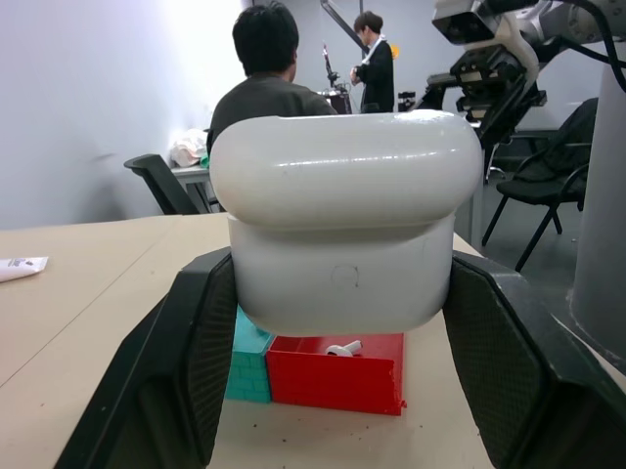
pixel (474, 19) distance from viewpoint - 269 millimeters
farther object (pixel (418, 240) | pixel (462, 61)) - pixel (462, 61)
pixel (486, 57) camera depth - 298 millimeters
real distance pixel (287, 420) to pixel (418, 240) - 175 millimeters
